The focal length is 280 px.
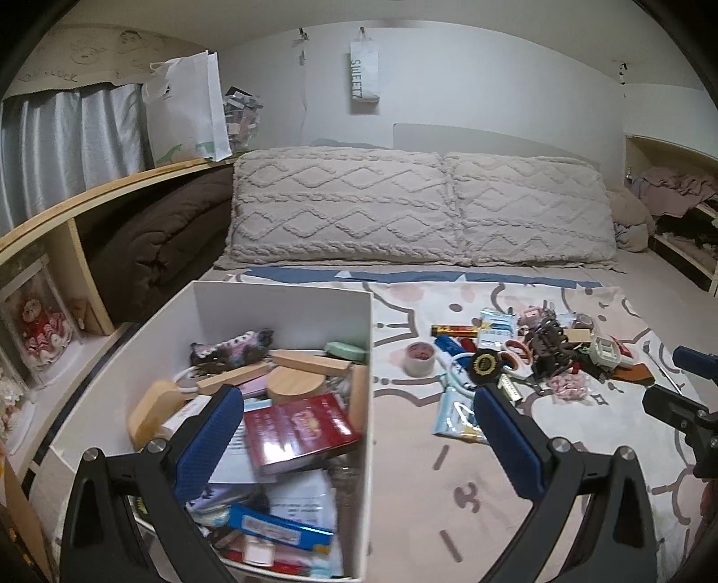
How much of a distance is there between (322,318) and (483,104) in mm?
1222

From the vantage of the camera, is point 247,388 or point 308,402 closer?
point 308,402

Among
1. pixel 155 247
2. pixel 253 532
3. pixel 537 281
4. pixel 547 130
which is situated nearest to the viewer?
pixel 253 532

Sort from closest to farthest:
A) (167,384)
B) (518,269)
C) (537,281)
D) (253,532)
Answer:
(253,532) → (167,384) → (537,281) → (518,269)

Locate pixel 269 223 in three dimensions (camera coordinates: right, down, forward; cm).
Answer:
(-22.5, -22.1, 67.6)

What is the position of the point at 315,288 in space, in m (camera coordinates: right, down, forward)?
(-0.051, -0.024, 0.342)

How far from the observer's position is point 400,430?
292 mm

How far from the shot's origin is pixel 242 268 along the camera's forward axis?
2.173 ft

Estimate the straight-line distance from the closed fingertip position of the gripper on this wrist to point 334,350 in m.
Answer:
0.213

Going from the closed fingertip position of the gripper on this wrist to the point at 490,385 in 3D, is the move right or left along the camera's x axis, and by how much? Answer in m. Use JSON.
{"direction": "right", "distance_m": 0.054}

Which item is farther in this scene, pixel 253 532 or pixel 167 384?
pixel 167 384

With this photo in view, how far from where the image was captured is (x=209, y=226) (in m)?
0.614

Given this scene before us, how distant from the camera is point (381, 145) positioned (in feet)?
3.459

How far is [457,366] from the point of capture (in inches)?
14.25

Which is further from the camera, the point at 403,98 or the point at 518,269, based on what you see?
the point at 403,98

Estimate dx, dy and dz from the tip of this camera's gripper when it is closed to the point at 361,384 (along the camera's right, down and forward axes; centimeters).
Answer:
(0.6, 3.8, 12.6)

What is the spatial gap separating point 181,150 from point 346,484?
899 millimetres

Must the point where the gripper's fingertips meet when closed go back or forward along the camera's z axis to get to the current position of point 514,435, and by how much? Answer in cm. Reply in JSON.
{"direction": "back", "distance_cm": 5.9}

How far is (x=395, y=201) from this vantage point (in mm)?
696

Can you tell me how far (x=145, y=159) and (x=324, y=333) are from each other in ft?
2.992

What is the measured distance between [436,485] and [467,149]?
1.256 metres

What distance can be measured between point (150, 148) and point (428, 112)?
1102 mm

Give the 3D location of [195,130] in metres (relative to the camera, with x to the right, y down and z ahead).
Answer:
(-0.465, -0.514, 0.576)

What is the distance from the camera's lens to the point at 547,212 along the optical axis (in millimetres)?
670

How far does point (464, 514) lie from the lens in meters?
0.190

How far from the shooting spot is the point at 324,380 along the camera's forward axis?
0.282 m

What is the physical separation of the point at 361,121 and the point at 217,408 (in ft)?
4.091
